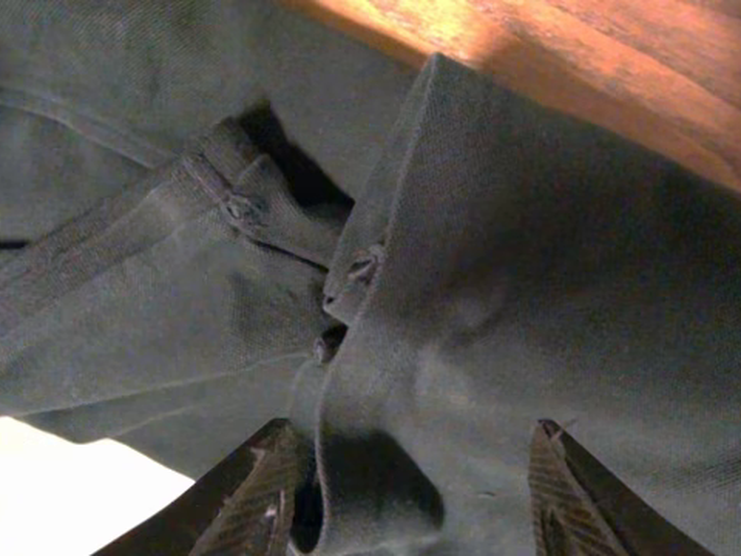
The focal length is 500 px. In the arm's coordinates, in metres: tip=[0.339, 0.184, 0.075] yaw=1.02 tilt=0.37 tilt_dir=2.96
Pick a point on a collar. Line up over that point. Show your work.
Collar: at (372, 309)
Going straight down, the gripper lands at: (441, 371)
Offset right in the image: about -0.018 m
Offset up in the image: about 0.020 m
Image right, in the arm's axes = (cos(yaw), sin(yaw)) = (cos(1.02), sin(1.02)) = (0.523, 0.852)
Image up, in the arm's axes = (-sin(yaw), cos(yaw)) = (-0.852, 0.523)
Move = offset right * image right + offset up * image up = -0.018 * (0.523, 0.852) + 0.020 * (-0.852, 0.523) = (-0.026, -0.005) m
Goal = tip + move = (0.339, 0.184) + (-0.026, -0.005) = (0.313, 0.179) m
Length of the move = sqrt((-0.026)^2 + (-0.005)^2) = 0.026 m
Lined up to begin with (within 0.02 m)? 0.026 >= 0.02, so no
